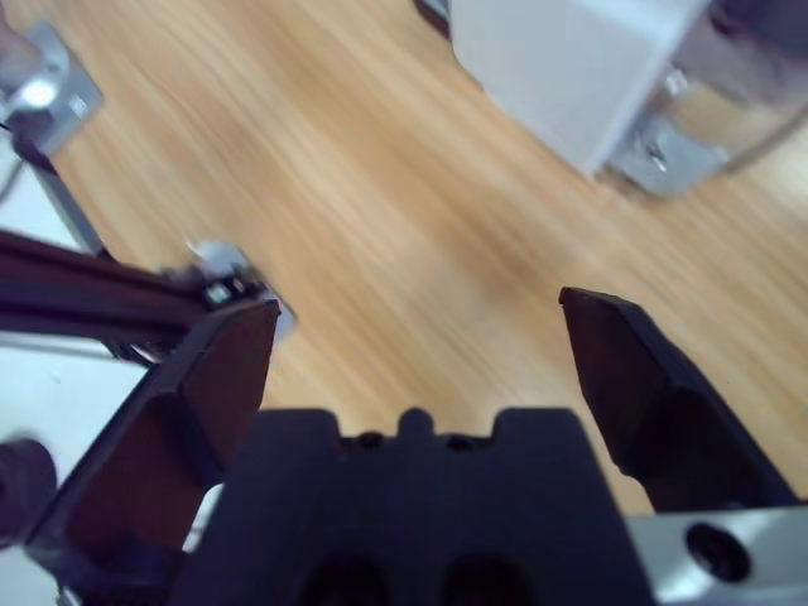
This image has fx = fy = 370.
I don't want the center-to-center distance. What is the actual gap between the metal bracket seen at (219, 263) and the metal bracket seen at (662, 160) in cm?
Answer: 28.8 cm
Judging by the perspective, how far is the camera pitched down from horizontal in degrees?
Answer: 75°
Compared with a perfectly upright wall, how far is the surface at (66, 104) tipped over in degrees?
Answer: 84°
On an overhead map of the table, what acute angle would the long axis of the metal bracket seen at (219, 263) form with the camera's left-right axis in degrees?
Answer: 40°
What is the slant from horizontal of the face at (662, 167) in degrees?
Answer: 90°
